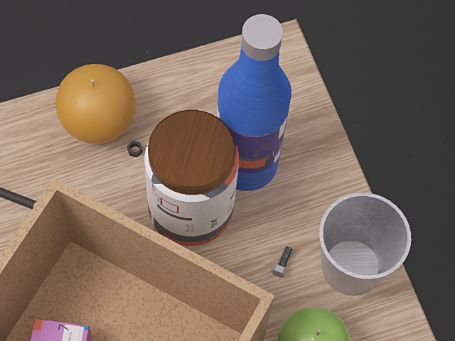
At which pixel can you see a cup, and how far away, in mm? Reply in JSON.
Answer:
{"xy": [362, 242], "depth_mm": 993}

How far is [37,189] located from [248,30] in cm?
29.5

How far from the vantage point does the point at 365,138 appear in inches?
77.15

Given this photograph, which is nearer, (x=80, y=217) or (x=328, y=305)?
(x=80, y=217)

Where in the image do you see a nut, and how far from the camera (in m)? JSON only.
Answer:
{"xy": [132, 145], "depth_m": 1.025}

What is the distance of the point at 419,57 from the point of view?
79.96 inches

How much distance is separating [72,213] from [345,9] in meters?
1.253

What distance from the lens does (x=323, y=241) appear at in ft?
2.989

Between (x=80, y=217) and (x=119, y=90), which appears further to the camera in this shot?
(x=119, y=90)

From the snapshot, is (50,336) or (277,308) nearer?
(50,336)

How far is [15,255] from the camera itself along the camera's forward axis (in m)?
0.863

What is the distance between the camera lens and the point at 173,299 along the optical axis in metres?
0.967

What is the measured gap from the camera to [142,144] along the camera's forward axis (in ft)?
3.381

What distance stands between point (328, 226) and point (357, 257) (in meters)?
0.062

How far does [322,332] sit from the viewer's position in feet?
2.969

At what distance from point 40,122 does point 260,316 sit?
1.047 ft

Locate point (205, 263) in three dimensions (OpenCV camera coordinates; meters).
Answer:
(-0.017, 0.072, 0.859)

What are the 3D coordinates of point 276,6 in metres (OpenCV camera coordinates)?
(0.092, -0.308, 2.065)

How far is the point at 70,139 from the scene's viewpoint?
1030 mm
